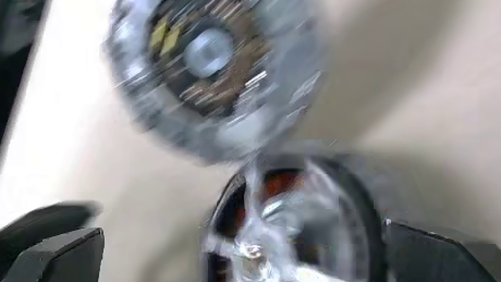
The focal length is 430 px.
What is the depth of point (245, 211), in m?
0.169
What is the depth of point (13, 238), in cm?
21.6
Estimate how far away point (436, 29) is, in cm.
16.4
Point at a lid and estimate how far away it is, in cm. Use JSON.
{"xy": [215, 45], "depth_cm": 16.6}
